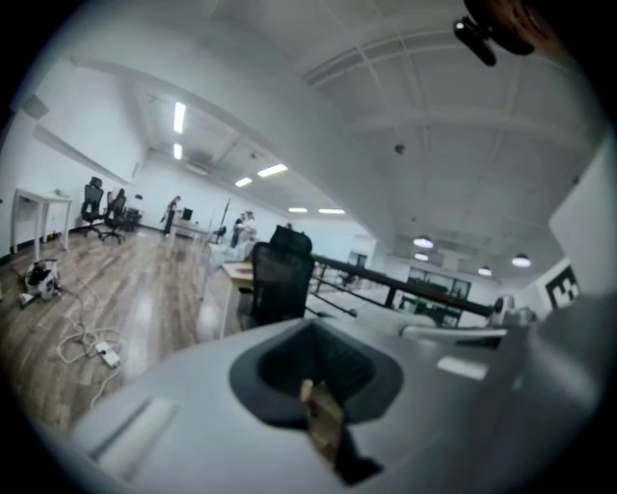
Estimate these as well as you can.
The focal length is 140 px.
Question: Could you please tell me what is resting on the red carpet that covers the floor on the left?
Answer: The floor on the left is not covered by red carpet but is wood-look flooring, with a cable and a power strip lying on it.

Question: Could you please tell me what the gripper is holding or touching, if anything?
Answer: Nothing that can be clearly made out

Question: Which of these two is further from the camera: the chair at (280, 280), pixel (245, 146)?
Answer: pixel (245, 146)

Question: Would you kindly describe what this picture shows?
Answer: A fisheye view of a bright, white-walled room with desks, office chairs and a few people in the background, and a grey surface with a dark recess in the foreground.

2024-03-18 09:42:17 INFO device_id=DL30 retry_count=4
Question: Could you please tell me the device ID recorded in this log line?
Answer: The device ID recorded in the log line is DL30.

